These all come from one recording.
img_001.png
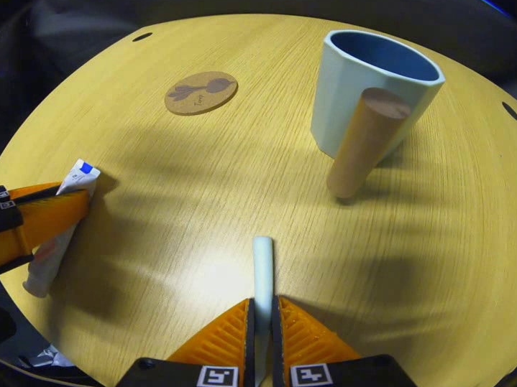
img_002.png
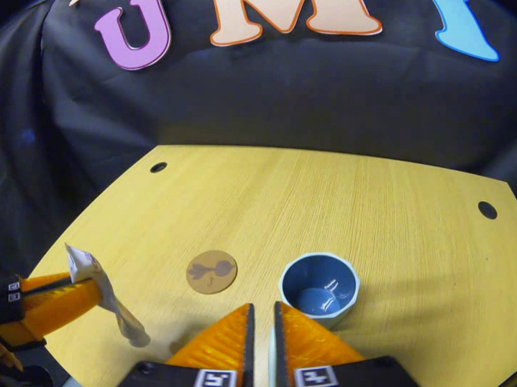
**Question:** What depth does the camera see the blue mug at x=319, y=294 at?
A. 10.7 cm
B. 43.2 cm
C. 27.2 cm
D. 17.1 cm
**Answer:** C. 27.2 cm

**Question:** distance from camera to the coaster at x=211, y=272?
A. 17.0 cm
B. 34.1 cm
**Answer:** B. 34.1 cm

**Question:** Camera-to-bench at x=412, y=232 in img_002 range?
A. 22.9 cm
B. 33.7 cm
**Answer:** B. 33.7 cm

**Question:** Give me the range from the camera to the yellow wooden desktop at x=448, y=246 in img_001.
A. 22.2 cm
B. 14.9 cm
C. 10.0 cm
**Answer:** B. 14.9 cm

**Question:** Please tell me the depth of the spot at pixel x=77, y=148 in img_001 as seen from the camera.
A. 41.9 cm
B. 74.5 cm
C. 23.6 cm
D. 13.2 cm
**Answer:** C. 23.6 cm

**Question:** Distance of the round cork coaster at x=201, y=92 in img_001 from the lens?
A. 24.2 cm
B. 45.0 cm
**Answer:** A. 24.2 cm

